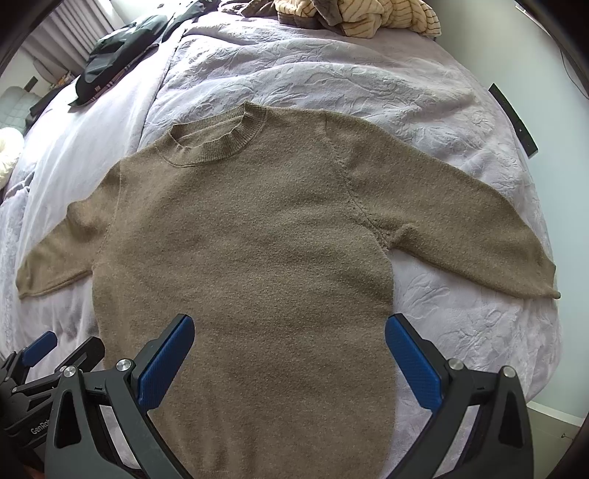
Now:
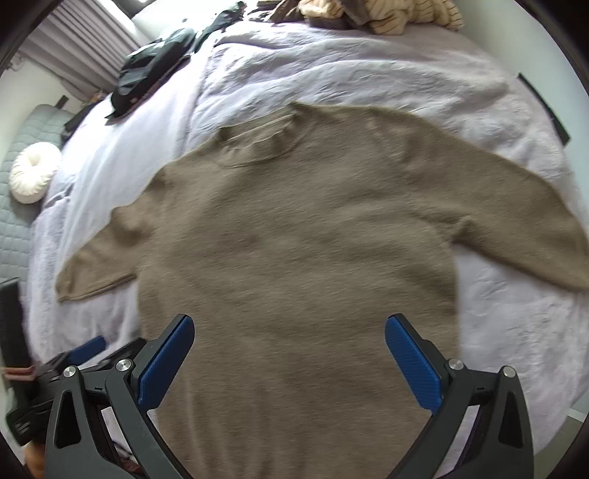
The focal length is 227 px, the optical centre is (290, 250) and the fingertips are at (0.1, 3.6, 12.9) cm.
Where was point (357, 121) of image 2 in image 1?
[307, 124]
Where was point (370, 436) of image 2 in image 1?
[313, 428]
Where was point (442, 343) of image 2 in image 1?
[377, 343]
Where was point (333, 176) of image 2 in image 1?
[277, 179]
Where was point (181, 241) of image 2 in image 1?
[132, 239]
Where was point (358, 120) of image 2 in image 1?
[308, 124]
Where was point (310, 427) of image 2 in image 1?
[256, 419]
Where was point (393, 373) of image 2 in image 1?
[329, 370]
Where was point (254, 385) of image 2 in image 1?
[201, 378]
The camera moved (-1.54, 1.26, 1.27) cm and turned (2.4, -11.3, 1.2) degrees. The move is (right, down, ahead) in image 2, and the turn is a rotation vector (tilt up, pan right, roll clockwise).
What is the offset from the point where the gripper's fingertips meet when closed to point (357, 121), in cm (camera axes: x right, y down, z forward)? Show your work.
In image 1: (307, 124)
Lens distortion: too large to triangulate
Depth by eye ≈ 24.7 cm
Right of the camera ≈ 8.6 cm
Down from the camera ≈ -16.6 cm
Offset = (right, down, depth) - fingertips = (8.6, -16.6, 24.7) - (0.1, 3.6, 12.9) = (8.5, -20.2, 11.8) cm
Would closing now pinch that exact spot? no
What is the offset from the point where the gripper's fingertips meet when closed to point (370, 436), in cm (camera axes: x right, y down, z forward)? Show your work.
In image 1: (313, 428)
Lens distortion: too large to triangulate
Depth by eye ≈ 16.1 cm
Right of the camera ≈ 8.1 cm
Down from the camera ≈ 18.9 cm
Offset = (right, down, depth) - fingertips = (8.1, 18.9, 16.1) - (0.1, 3.6, 12.9) = (8.0, 15.3, 3.2) cm
Would closing now pinch that exact spot? no
